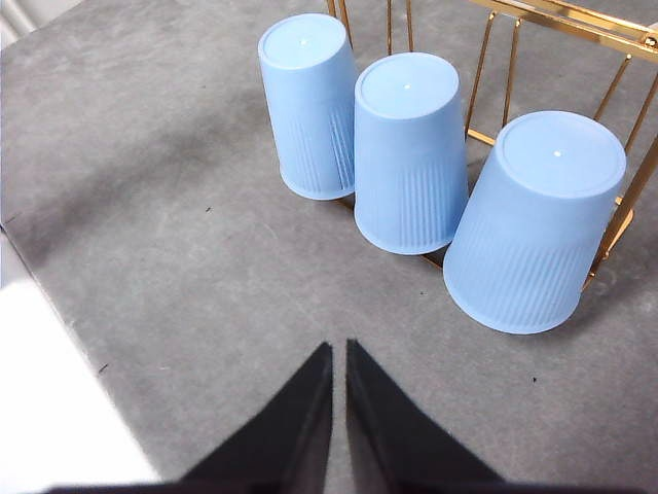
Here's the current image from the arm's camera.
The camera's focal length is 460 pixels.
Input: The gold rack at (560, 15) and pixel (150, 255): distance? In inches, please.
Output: About 13.9 inches apart.
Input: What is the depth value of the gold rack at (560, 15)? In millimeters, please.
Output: Depth: 228 millimeters.
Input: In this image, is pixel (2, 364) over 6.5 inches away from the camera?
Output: yep
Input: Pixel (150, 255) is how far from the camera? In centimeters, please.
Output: I'd estimate 41.2 centimeters.
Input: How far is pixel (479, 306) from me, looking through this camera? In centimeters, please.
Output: That's 25.2 centimeters.
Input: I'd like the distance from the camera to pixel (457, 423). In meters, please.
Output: About 0.294 meters from the camera.
